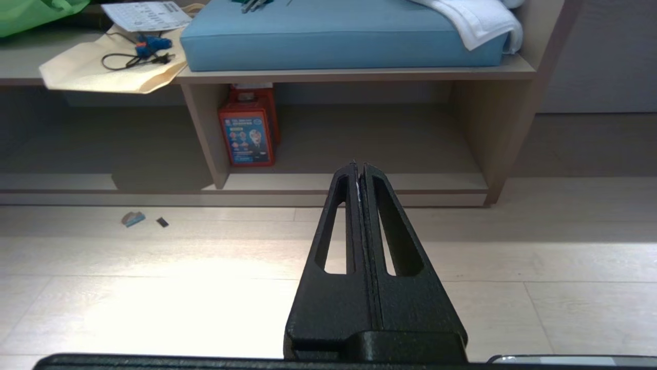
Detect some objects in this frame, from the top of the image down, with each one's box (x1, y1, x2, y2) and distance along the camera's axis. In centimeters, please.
- blue cushion: [181, 0, 507, 71]; 70.8 cm
- beige paper envelope: [40, 28, 187, 94]; 76.5 cm
- blue device with black cable: [136, 34, 172, 59]; 81.5 cm
- red box: [229, 88, 281, 144]; 100.2 cm
- red box: [219, 99, 275, 166]; 98.3 cm

